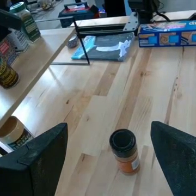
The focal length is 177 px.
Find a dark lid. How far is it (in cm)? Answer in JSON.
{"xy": [124, 151], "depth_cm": 28.5}
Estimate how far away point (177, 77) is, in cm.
49.2
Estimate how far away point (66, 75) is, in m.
0.639
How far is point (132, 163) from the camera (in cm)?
31.5
